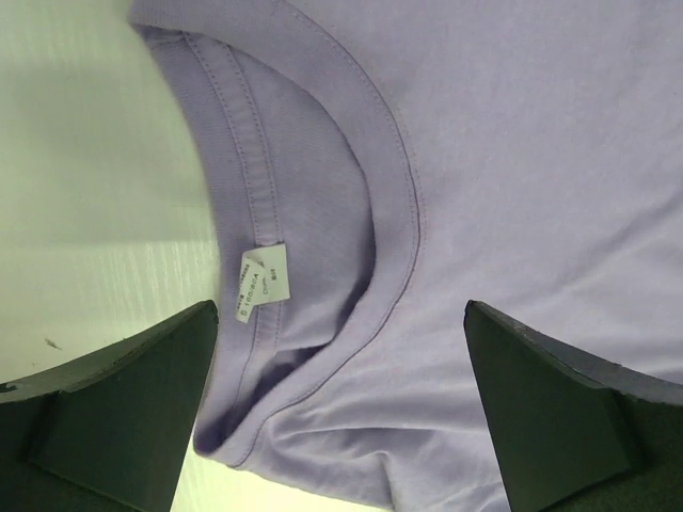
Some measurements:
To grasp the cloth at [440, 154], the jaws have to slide right.
